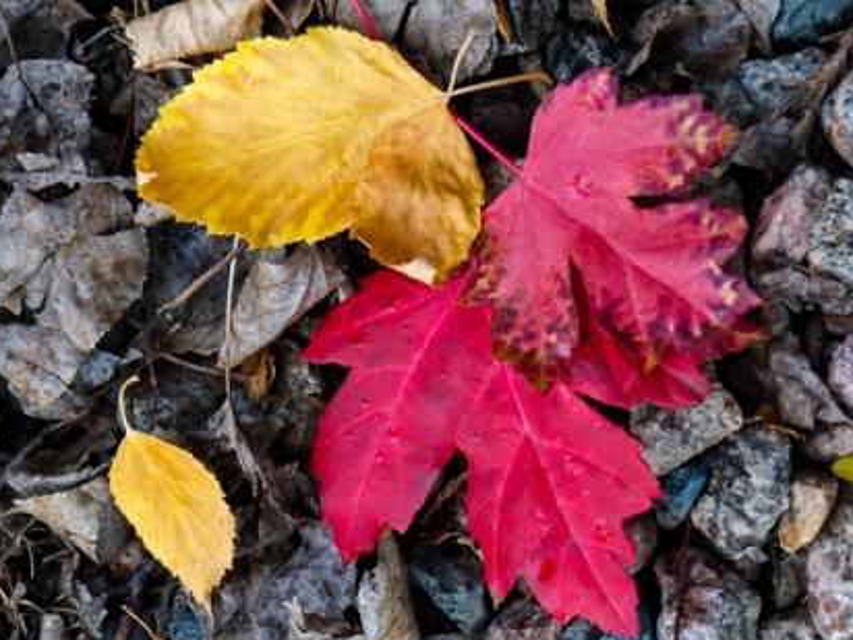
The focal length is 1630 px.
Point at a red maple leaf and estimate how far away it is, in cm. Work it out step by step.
Location: (502, 440)
Opposite edges: (324, 324), (634, 589)
Span in pixels = √((634 - 324)² + (589 - 324)²) = 408 px
True span ≈ 8.7 cm
Depth = focal length × true span / span in pixels = 1630 × 8.7 / 408 = 34.8 cm
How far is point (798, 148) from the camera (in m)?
0.358
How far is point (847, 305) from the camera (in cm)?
35.3
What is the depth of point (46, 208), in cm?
37.6
